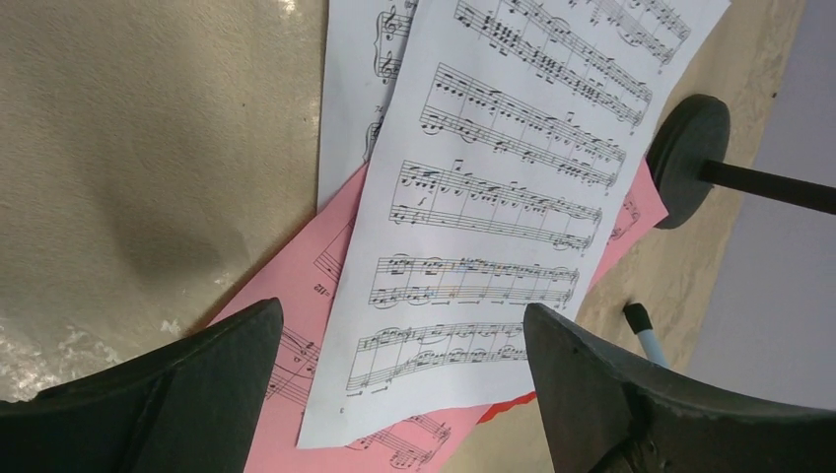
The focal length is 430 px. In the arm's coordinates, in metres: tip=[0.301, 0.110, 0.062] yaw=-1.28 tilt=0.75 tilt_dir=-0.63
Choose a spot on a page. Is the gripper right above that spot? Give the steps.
Page: at (538, 79)
Spot straight below the gripper: (338, 256)
Gap right in the picture ≈ 0.113 m
Gap up in the picture ≈ 0.070 m
Picture right, in the arm's axes = (cos(yaw), sin(yaw)) = (cos(-1.28), sin(-1.28)) = (0.287, -0.958)
Picture up, in the arm's axes = (-sin(yaw), cos(yaw)) = (0.958, 0.287)
Move = gap right × picture right + gap up × picture up = 0.113 × (0.287, -0.958) + 0.070 × (0.958, 0.287) = (0.099, -0.088) m
Goal = tip + move = (0.301, 0.110) + (0.099, -0.088) = (0.400, 0.022) m
Distance to move = √(0.099² + (-0.088)²) = 0.132 m
Lined up (within 0.02 m)? 0.132 ≥ 0.02, so no
